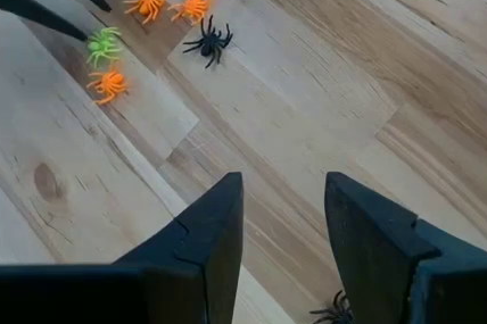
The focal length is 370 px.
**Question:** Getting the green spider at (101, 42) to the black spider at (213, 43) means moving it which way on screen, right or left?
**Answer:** right

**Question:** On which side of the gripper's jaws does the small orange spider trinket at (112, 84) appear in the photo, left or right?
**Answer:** left

